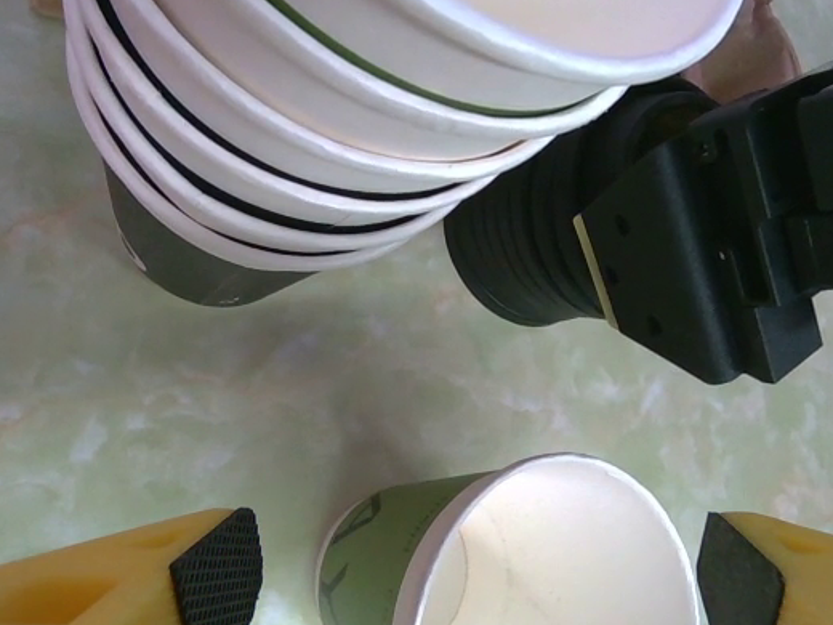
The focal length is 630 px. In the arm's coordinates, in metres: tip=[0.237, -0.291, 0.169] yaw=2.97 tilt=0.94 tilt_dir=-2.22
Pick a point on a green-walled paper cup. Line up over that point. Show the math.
Green-walled paper cup: at (540, 574)
Spot straight below the gripper: (247, 492)
Error right in the image ≈ 0.093 m
Error up in the image ≈ -0.027 m
Image right, in the arm's axes = (cos(yaw), sin(yaw)) = (cos(2.97), sin(2.97)) = (-0.985, 0.171)
Image up, in the arm's axes = (-sin(yaw), cos(yaw)) = (-0.171, -0.985)
Move = error right × image right + error up × image up = 0.093 × (-0.985, 0.171) + (-0.027) × (-0.171, -0.985) = (-0.087, 0.042) m
Goal = tip + move = (0.237, -0.291) + (-0.087, 0.042) = (0.150, -0.249) m
Distance to move = √((-0.087)² + 0.042²) = 0.097 m
Already lined up (within 0.02 m)? 0.097 ≥ 0.02, so no
